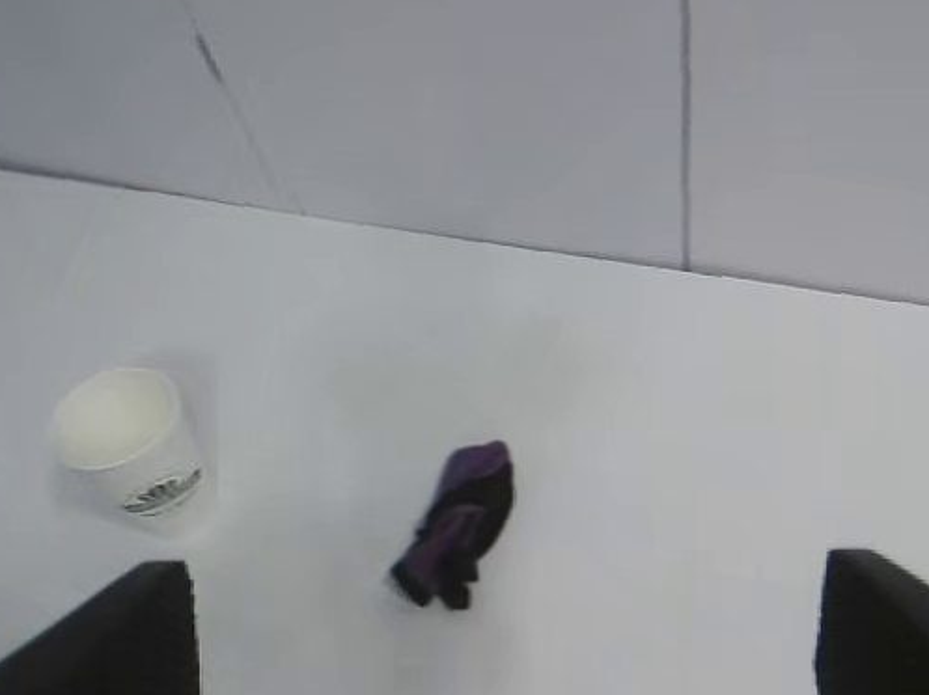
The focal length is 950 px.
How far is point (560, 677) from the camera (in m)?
0.564
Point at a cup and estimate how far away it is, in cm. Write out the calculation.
Position in the image: (120, 427)
Endpoints: (77, 387), (198, 489)
Apparent size = √((198 - 77)² + (489 - 387)²) = 158 px
Actual size ≈ 10.5 cm
Depth = focal length × actual size / apparent size = 950 × 10.5 / 158 = 63.1 cm
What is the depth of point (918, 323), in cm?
70.1
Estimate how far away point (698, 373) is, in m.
0.703
